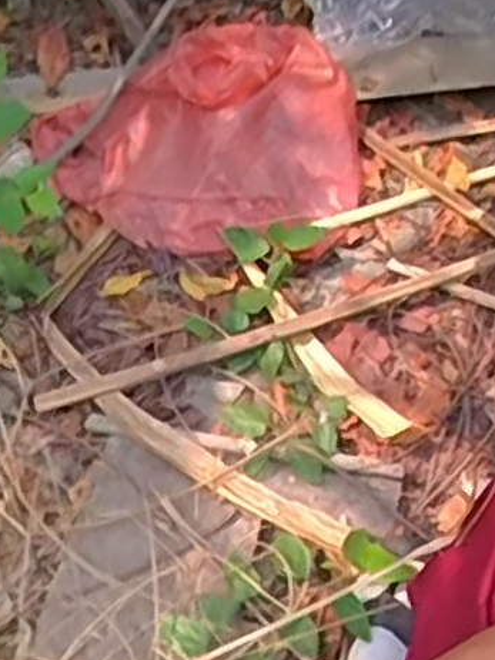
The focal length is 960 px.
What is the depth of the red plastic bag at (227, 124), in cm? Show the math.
Edges: (56, 170), (362, 167)
Physical size ≈ 38.7 cm
Size in the image = sqrt((362 - 56)^2 + (170 - 167)^2) = 306 px
Distance from the camera = focal length * physical size / size in the image = 960 * 38.7 / 306 = 121.4 cm
